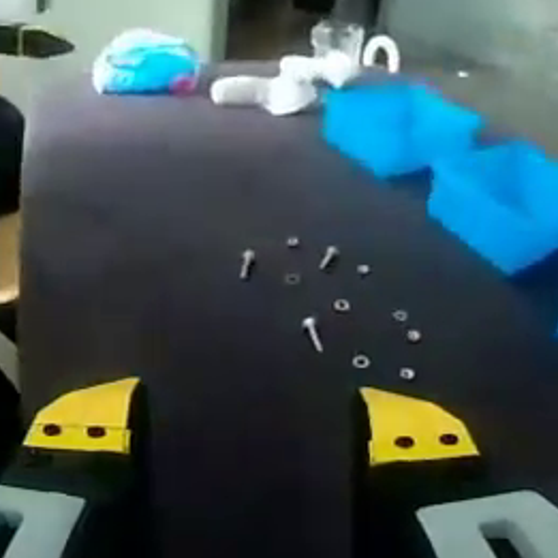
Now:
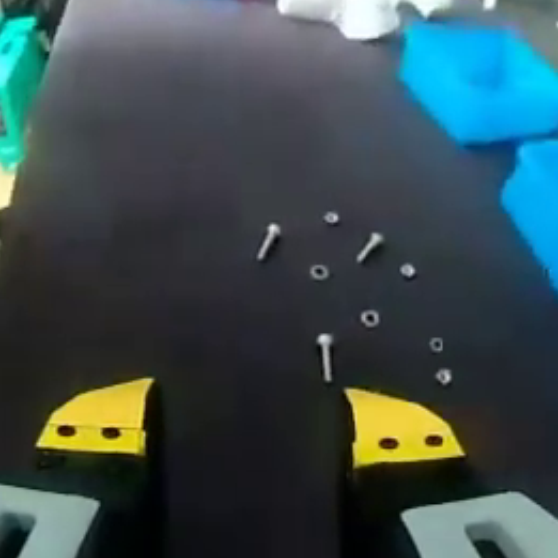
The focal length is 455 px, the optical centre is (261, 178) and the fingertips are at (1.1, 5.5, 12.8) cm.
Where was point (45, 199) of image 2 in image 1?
[52, 255]
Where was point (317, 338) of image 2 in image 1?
[303, 323]
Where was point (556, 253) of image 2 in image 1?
[485, 237]
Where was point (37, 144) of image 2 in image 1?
[29, 214]
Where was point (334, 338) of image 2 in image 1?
[316, 320]
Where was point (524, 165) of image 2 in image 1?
[441, 176]
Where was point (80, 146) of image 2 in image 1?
[67, 211]
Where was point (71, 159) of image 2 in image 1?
[61, 221]
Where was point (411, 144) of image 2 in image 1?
[344, 184]
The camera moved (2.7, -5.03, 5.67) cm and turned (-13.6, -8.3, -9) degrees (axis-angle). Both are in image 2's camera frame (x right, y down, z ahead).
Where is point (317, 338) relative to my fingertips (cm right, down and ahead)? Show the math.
Same point in image 1: (303, 323)
Lens distortion: small
Corrected for the turn = (303, 323) rotated by (13.6, 8.3, 9) degrees = (353, 222)
Disparity in y = 222 − 338 = -116 px
Pixels from centre = 222 − 178 = 44 px
Depth = (focal length × move down − pixels from centre × move ahead) / disparity = (455 × (-5.03) − 44 × 5.67) / (-116) = (-2288.65 − 249.48) / (-116) = -2538.13 / (-116) = 21.9 cm
Right of the camera ≈ 2.8 cm
Down from the camera ≈ 8.1 cm
Offset = (right, down, depth) − fingertips = (2.8, 8.1, 21.9) − (1.1, 5.5, 12.8) = (1.7, 2.6, 9.1) cm
If I closed now, would that point be between the fingertips? no
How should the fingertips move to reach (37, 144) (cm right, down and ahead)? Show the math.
Same point in image 1: (29, 214)
Lens distortion: large, but it mostly cancels out here
Corrected for the turn = (29, 214) rotated by (13.6, 8.3, 9) degrees = (109, 76)
Disparity in x = 109 − 37 = 72 px
Pixels from centre = 109 − 261 = -152 px
Depth = (focal length × move right − pixels from centre × move ahead) / disparity = (455 × 2.7 − (-152) × 5.67) / 72 = (1228.5 − (-861.84)) / 72 = 2090.34 / 72 = 29.0 cm
Right of the camera ≈ -15.7 cm
Down from the camera ≈ -2.4 cm
Offset = (right, down, depth) − fingertips = (-15.7, -2.4, 29.0) − (1.1, 5.5, 12.8) = (-16.8, -7.9, 16.2) cm
If I closed now, would that point be between the fingertips? no
